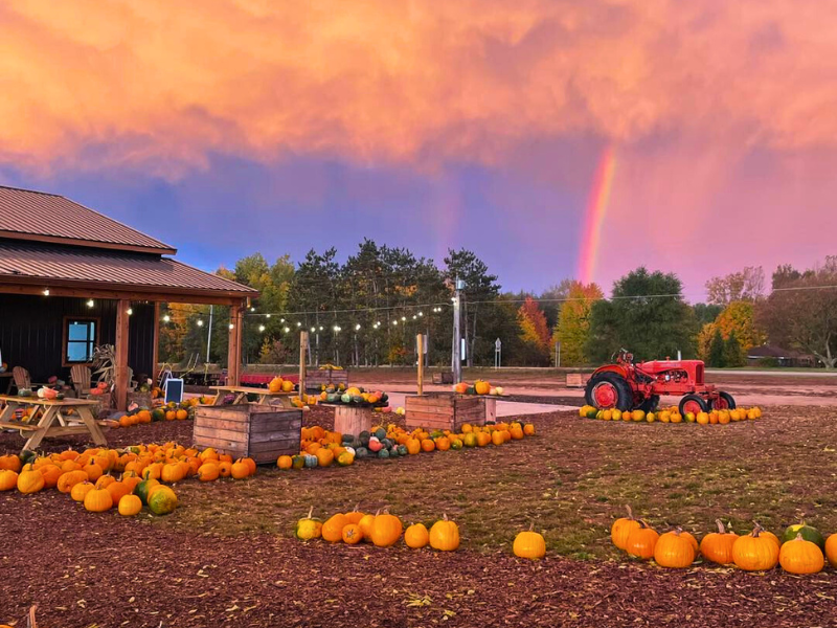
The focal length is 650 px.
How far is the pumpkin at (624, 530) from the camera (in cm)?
457.8
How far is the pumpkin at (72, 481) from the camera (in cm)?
666.4
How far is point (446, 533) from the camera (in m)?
4.617
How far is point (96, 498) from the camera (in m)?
5.898
